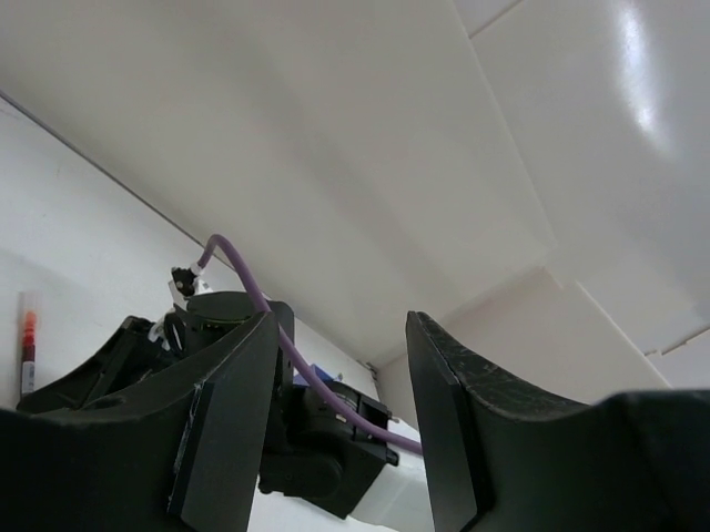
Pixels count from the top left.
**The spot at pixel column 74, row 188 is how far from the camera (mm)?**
I'd say 568 mm.

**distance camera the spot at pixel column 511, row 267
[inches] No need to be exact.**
Estimated at 41 in.

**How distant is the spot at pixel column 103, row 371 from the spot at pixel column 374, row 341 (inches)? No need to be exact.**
About 32 in, straight-line.

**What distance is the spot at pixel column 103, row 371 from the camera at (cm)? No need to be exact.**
Roughly 32 cm.

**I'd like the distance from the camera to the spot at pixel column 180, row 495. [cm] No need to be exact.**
Approximately 7 cm.

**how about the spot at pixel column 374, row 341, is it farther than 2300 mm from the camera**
No

